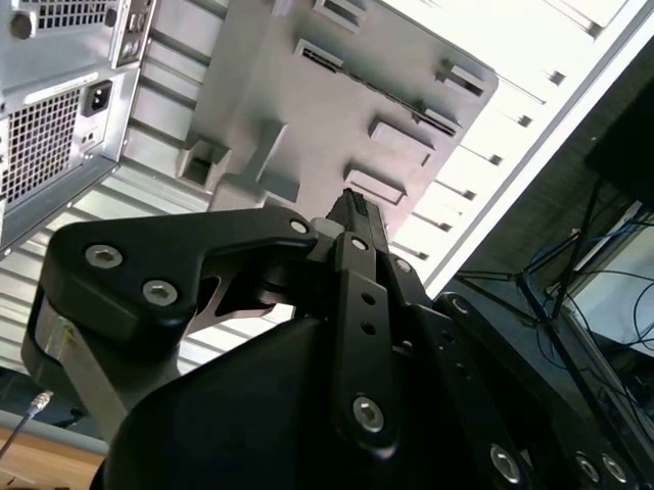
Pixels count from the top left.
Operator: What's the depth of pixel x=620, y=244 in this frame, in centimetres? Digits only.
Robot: 122.2
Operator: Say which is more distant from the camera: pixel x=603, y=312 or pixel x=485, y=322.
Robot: pixel x=603, y=312
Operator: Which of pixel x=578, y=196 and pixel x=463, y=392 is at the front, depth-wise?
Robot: pixel x=463, y=392
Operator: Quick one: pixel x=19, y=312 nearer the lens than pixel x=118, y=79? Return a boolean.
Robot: False
